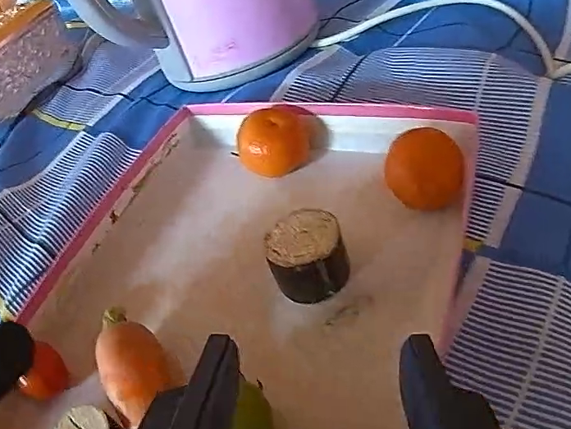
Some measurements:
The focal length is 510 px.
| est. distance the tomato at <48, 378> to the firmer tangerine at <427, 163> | 0.201 m |
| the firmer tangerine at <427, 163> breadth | 0.038 m |
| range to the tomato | 0.198 m |
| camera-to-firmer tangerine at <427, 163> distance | 0.227 m |
